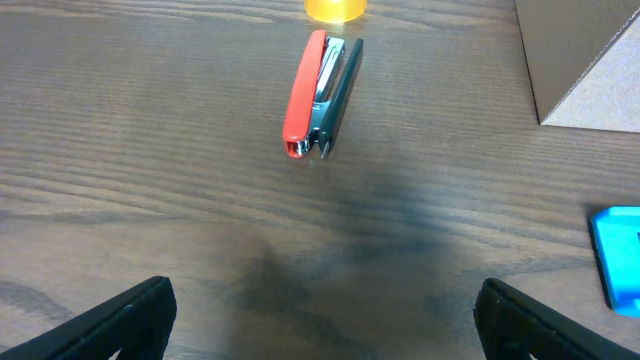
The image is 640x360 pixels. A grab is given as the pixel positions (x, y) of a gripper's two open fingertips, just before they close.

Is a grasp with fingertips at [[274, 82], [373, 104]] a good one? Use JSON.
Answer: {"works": true}

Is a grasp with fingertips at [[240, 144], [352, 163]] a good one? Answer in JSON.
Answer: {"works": false, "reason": "slips"}

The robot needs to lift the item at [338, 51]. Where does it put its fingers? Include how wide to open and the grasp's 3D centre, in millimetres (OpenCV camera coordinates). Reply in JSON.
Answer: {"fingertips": [[285, 86], [363, 98]], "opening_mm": 57, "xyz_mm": [0, -62, 228]}

